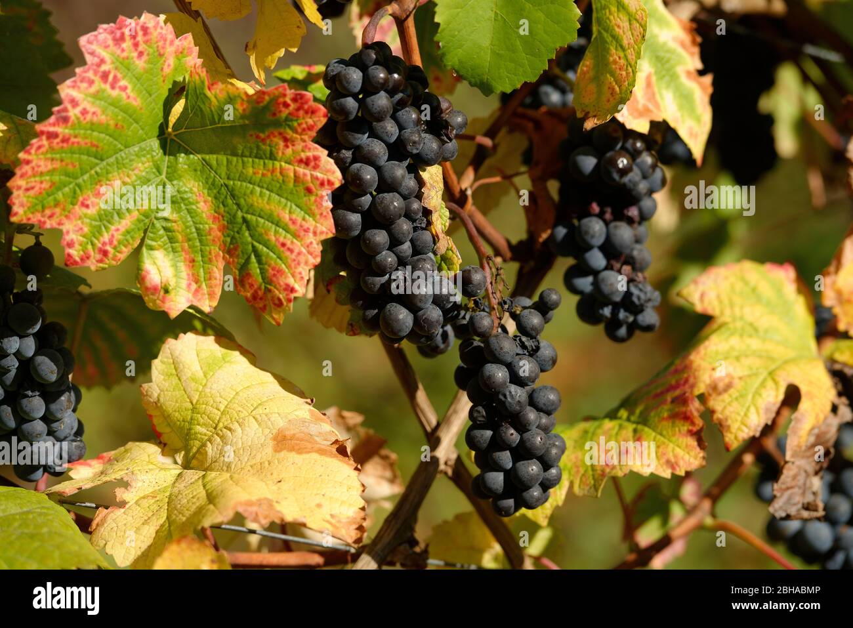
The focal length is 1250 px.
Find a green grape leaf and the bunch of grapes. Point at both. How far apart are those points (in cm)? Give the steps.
Green grape leaf: at (180, 175), depth ≈ 55.6 cm
Bunch of grapes: at (392, 195), depth ≈ 52.3 cm
Gap in the image plane ≈ 9.6 cm
Depth gap = 55.6 − 52.3 = 3.3 cm
Straight-line distance = √(gap in the image plane² + depth gap²) = √(9.6² + 3.3²) = 10.2 cm
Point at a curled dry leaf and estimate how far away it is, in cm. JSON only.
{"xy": [221, 457], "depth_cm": 55.5}
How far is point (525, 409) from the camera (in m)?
0.553
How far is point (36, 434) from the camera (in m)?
0.558
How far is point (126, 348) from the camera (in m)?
0.655
